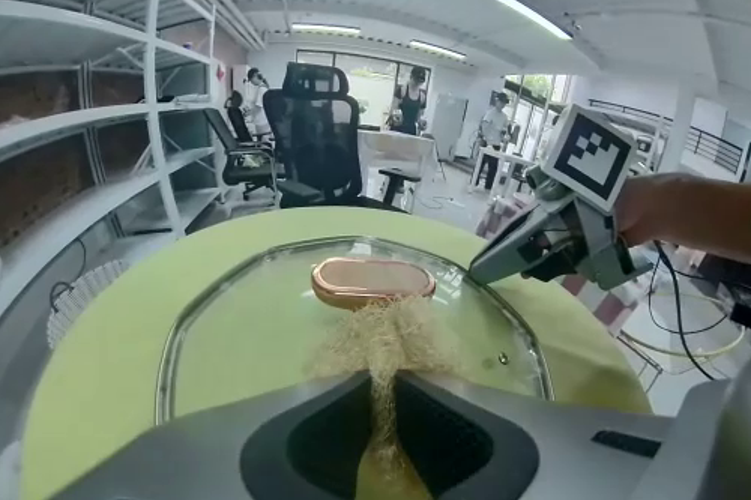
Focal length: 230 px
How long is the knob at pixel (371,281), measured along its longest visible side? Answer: Roughly 73 mm at its longest.
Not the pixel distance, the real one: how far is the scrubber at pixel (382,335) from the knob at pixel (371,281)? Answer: I get 31 mm.
